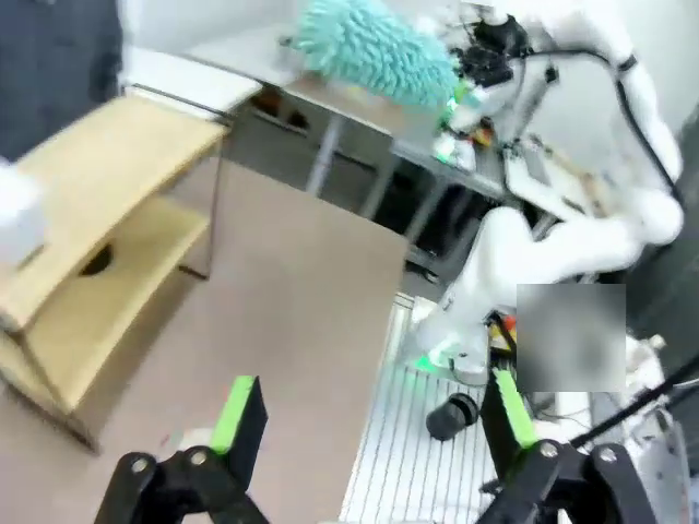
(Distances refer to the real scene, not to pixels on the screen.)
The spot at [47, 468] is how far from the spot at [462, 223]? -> 236.0 cm
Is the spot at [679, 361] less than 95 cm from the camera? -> No
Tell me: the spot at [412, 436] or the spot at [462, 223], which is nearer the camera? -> The spot at [412, 436]
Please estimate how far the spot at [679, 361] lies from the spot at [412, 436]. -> 252.6 cm
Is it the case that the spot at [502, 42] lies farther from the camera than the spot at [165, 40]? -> No
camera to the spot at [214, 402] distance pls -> 60.0 cm
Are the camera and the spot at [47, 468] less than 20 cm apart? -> No
